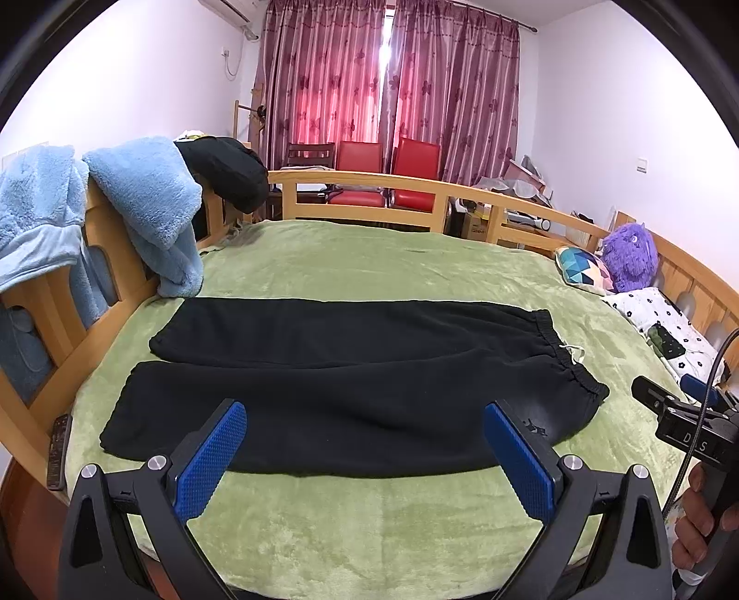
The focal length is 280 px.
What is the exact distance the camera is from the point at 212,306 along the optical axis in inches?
23.38

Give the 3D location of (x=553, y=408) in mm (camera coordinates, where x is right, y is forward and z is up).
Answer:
(346, 422, -161)

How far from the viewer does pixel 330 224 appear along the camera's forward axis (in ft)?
3.729

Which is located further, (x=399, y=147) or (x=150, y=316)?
(x=399, y=147)

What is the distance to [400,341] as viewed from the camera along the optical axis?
1.870 feet

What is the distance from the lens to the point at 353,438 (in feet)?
1.197

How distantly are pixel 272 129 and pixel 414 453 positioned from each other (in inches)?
102.15

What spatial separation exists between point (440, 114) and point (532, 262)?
5.555 feet

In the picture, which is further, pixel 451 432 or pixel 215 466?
pixel 451 432

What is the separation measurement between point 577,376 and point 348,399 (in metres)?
0.490

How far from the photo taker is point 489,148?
6.728 ft

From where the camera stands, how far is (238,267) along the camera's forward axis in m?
0.806

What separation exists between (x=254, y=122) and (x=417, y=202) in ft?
5.429

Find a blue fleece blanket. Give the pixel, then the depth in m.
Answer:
(148,213), 0.443 m

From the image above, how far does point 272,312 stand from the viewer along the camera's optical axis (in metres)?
0.602

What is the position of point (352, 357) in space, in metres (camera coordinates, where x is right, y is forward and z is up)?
(-0.023, 0.519, -0.067)

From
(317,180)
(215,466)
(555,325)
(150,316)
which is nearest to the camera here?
(215,466)

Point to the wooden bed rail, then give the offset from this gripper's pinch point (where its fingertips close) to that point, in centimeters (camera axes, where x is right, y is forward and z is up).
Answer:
(365, 183), offset (0.3, 93.9, 59.9)

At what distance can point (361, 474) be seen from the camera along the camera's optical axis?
1.065 ft
